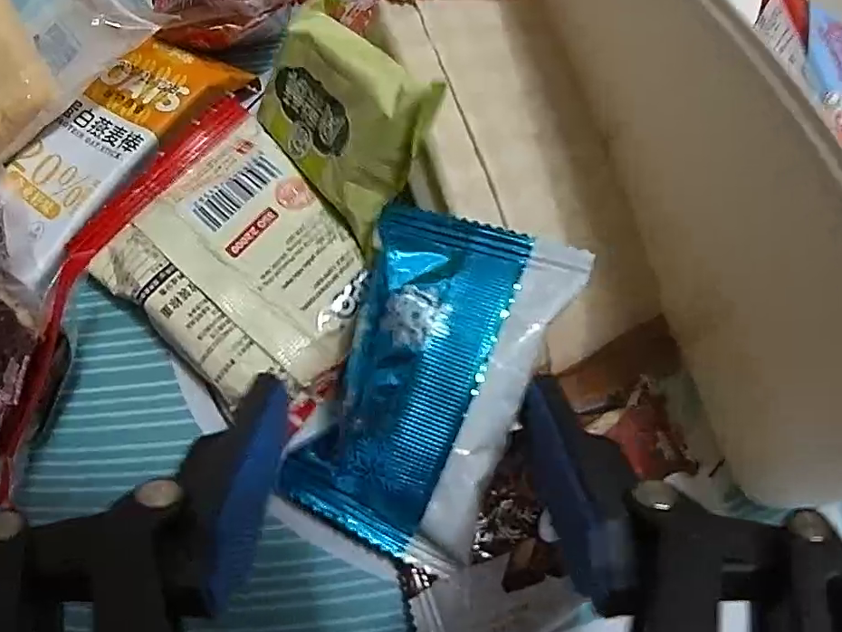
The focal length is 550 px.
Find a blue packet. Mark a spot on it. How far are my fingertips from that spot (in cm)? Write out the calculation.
Where the fingertips would meet: at (408, 394), depth ~ 12.9 cm
Blue packet: at (460, 302), depth ~ 11.4 cm
Ahead = object depth - fingertip depth = 11.4 - 12.9 = -1.5 cm
Right of the fingertips ~ 1.1 cm
Down from the fingertips ~ -2.4 cm
Total distance = sqrt(ahead**2 + right**2 + down**2) = sqrt((-1.5)**2 + 1.1**2 + (-2.4)**2) = 3.0 cm
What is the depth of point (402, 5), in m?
0.149
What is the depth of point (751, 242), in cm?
10.3
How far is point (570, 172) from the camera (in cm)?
14.6
